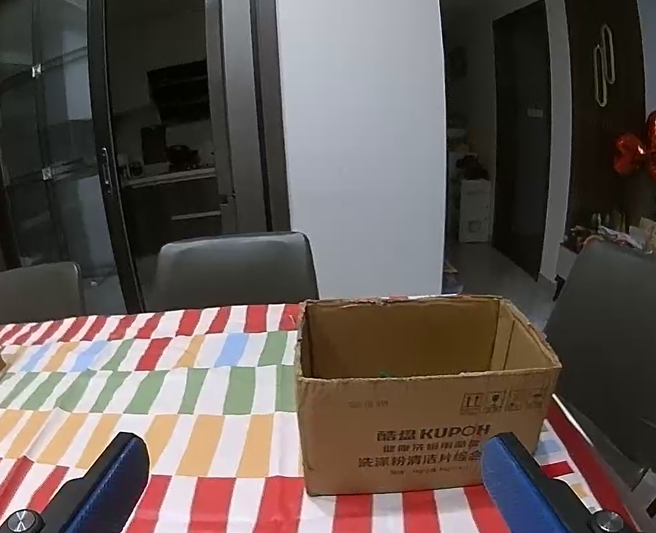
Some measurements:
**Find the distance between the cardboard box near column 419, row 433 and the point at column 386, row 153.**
Approx. 127.0 cm.

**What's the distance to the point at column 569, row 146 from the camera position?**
Approx. 219.0 cm.

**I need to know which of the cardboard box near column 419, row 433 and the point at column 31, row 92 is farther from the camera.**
The point at column 31, row 92.

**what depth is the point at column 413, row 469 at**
Approx. 34.1 cm.

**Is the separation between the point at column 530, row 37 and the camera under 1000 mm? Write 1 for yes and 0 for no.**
0

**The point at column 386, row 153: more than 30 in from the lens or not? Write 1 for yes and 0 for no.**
1

